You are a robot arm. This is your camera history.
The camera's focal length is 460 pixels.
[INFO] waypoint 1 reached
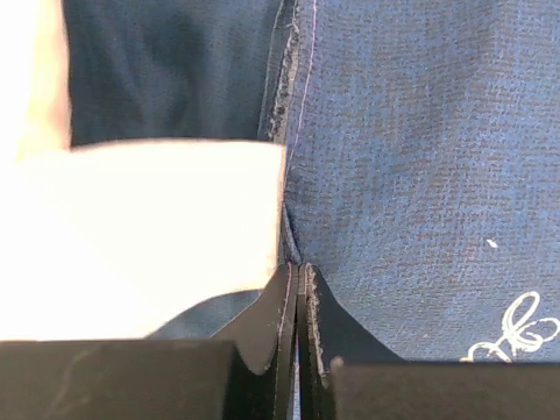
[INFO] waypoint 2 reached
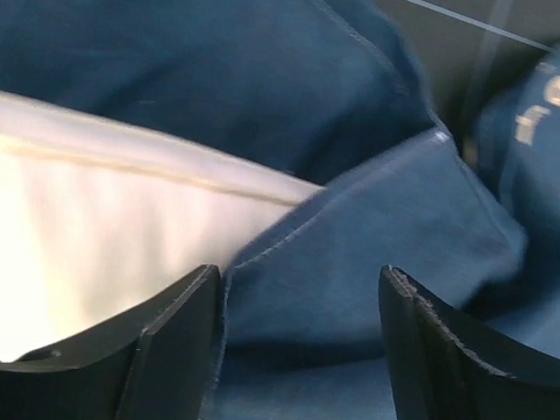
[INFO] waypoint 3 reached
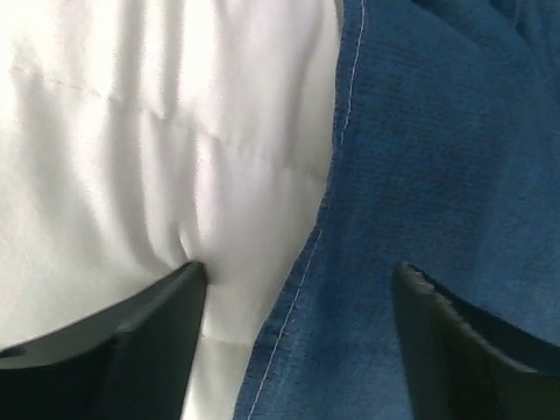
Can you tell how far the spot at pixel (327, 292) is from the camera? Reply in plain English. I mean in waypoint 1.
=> Close to 12.0 cm.
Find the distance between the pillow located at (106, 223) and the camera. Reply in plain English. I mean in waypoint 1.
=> Estimated at 15.4 cm.
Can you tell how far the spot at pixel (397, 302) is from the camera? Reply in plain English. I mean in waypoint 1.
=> Approximately 16.2 cm.
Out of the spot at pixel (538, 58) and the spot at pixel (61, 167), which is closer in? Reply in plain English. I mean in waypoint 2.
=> The spot at pixel (61, 167) is closer.
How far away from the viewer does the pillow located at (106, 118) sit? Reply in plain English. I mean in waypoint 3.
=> About 13.1 cm.
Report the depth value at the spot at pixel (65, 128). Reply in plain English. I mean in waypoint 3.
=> That's 13.2 cm.
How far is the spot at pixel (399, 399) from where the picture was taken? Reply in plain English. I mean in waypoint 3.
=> Roughly 18.0 cm from the viewpoint.
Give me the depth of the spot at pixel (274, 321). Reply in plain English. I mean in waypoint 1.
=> Depth: 9.6 cm.
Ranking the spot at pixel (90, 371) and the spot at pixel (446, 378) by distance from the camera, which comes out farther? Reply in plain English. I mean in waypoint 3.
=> Probably the spot at pixel (446, 378).
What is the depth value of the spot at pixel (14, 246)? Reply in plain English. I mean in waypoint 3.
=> The depth is 13.2 cm.
